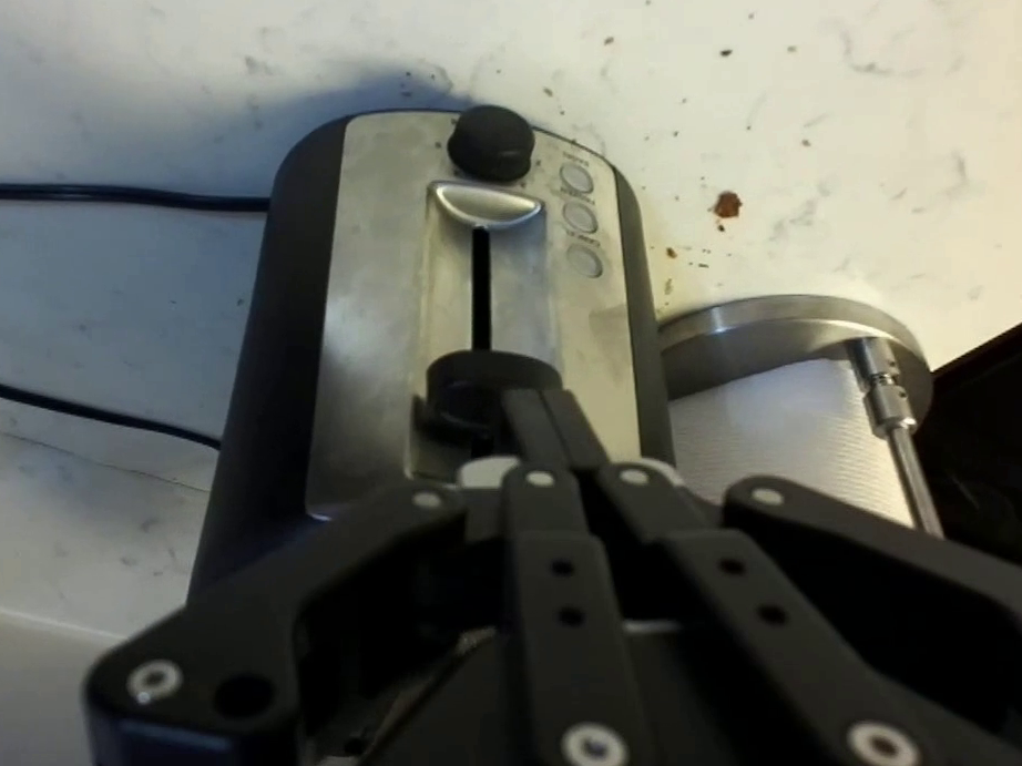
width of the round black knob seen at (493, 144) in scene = 2.6 cm
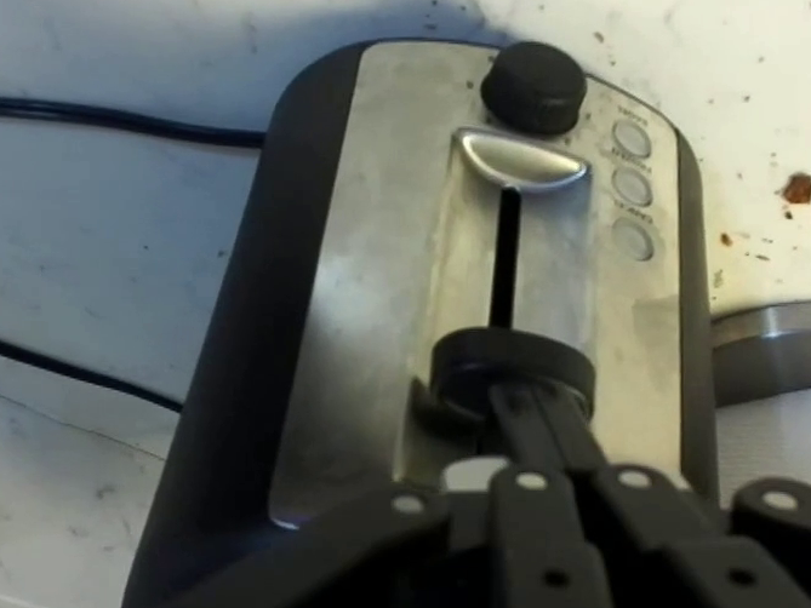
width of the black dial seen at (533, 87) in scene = 2.6 cm
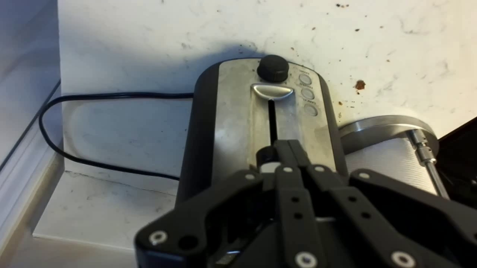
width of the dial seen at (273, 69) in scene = 2.7 cm
